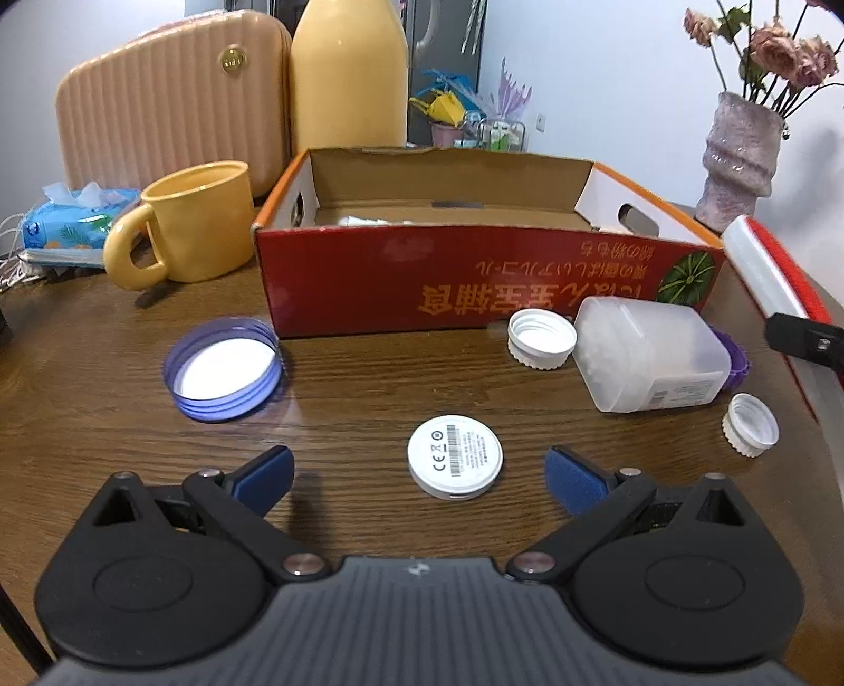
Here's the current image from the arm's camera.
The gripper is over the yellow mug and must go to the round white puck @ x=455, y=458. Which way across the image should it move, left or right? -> Right.
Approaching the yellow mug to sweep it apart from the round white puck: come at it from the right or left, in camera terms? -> Right.
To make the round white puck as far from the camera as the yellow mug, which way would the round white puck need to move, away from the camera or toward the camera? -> Away from the camera.
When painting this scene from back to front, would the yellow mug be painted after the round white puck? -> No.
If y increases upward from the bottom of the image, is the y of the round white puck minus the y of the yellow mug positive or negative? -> Negative.
